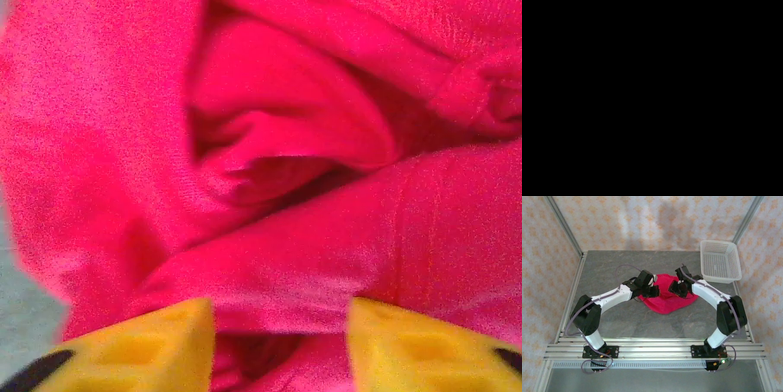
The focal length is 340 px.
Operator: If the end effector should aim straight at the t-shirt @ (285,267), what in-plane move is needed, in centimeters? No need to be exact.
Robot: 0 centimetres right; 1 centimetre up
